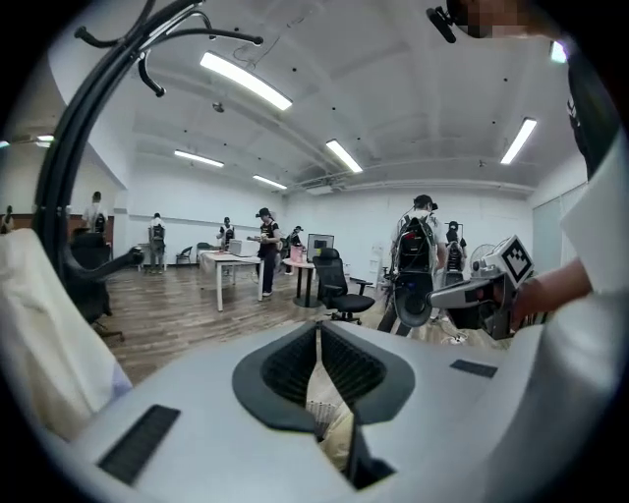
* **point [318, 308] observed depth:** 2.33 m.
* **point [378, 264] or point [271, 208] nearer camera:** Point [378, 264].
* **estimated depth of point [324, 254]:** 2.05 m.
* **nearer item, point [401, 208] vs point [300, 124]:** Point [300, 124].
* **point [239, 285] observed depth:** 2.97 m.
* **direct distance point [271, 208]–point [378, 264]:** 4.51 m.
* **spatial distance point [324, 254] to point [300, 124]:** 2.82 m.
